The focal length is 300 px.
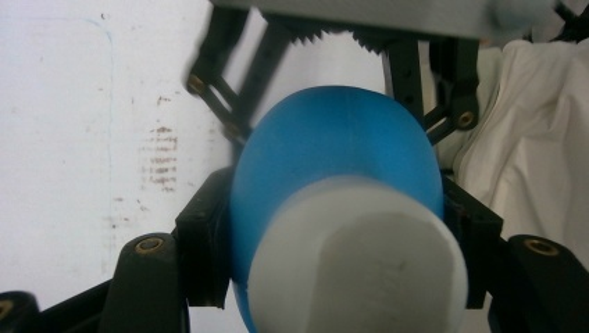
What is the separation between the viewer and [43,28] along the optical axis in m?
0.336

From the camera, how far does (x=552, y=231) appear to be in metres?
0.340

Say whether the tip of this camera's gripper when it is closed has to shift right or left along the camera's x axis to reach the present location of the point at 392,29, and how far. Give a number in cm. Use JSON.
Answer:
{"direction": "right", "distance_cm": 2.3}

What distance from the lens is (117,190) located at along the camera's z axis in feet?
1.125

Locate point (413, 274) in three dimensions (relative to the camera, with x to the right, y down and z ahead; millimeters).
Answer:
(21, 19, 53)

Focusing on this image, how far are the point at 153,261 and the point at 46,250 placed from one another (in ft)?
1.293

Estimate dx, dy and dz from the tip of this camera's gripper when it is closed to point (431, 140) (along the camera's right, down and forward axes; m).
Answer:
(0.043, -0.017, 0.004)

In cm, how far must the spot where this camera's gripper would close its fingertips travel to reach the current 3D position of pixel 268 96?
23.8

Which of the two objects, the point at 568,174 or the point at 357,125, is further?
the point at 568,174

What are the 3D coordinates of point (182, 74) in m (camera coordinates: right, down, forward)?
(-0.123, -0.102, 0.333)

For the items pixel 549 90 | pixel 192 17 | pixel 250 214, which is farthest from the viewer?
pixel 549 90

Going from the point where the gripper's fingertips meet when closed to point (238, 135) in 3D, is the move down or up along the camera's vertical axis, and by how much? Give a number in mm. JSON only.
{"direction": "up", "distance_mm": 21}

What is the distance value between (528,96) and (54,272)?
0.615 meters

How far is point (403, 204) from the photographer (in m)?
0.054

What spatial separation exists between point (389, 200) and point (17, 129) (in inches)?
17.55

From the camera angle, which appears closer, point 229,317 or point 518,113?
point 229,317

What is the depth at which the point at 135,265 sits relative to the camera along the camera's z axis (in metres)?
0.063

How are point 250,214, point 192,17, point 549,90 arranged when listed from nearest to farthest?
point 250,214 < point 192,17 < point 549,90

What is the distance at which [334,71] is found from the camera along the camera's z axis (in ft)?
1.075

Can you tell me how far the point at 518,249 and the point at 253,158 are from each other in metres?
0.065

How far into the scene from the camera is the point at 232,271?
0.268 feet

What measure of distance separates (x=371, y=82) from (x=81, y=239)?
0.377 m

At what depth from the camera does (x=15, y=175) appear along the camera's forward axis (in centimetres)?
34.7

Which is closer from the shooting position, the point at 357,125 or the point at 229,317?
the point at 357,125

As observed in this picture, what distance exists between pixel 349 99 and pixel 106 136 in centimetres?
34.7

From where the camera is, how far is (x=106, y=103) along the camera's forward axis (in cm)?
33.8

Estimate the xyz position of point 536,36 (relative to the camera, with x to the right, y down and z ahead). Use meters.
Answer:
(0.733, -0.390, 0.897)
